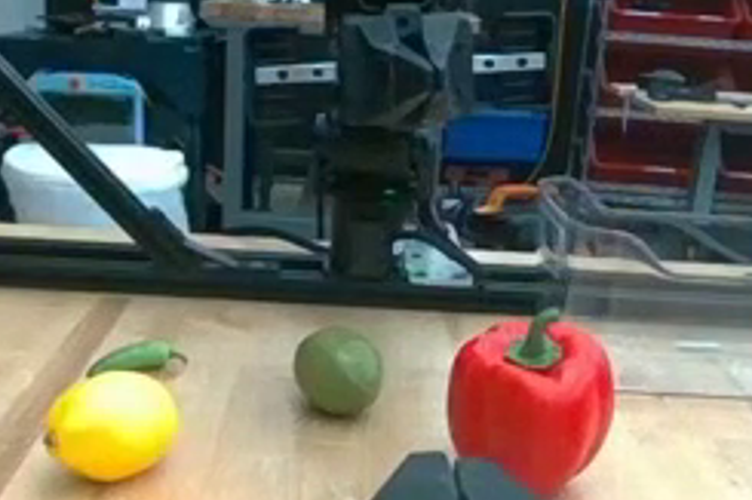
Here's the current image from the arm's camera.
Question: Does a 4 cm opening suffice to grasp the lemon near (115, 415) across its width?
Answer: No

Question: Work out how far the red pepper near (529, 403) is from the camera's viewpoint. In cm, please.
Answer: 46.6 cm

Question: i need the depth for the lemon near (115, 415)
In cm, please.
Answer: 46.8 cm

